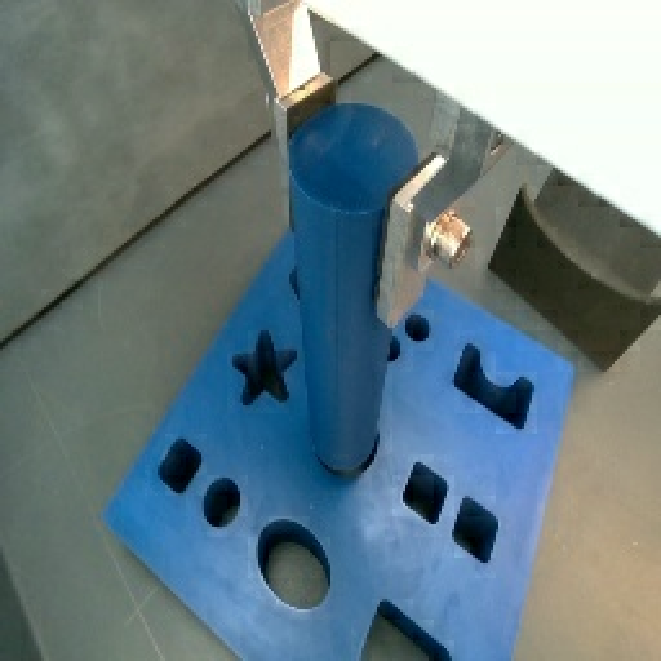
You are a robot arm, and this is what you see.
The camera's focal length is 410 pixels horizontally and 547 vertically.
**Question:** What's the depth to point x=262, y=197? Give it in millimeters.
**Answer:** 417

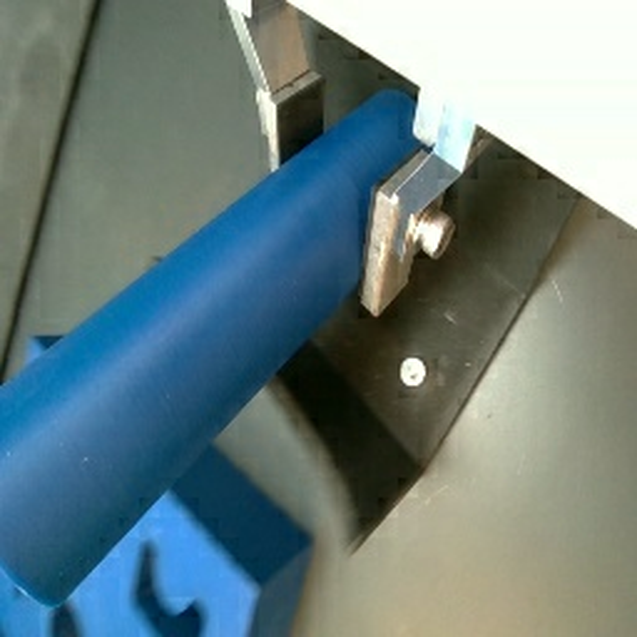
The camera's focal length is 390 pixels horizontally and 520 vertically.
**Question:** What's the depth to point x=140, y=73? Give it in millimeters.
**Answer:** 298

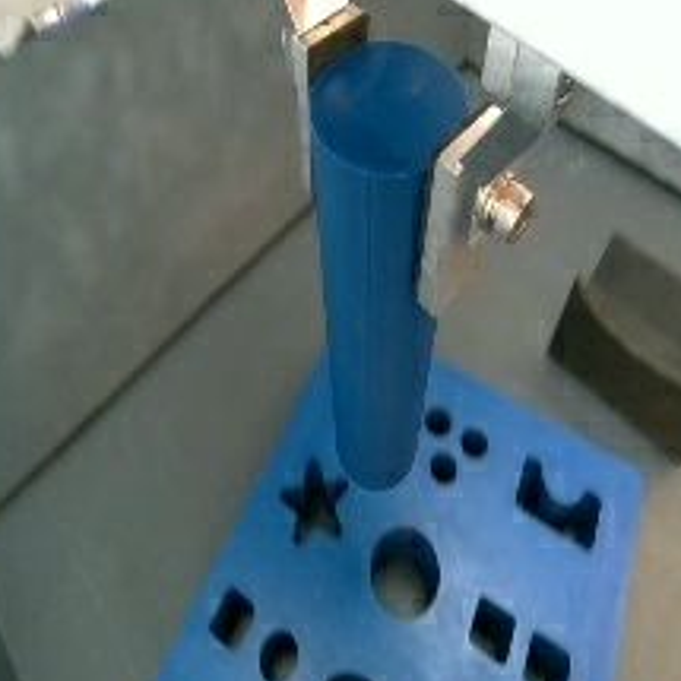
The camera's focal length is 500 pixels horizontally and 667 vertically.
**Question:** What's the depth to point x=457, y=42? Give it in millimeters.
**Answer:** 609

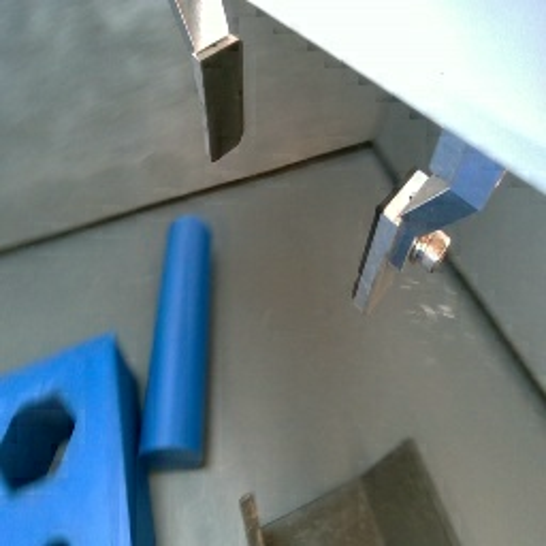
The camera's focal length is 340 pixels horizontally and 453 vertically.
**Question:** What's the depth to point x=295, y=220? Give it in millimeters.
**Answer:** 343

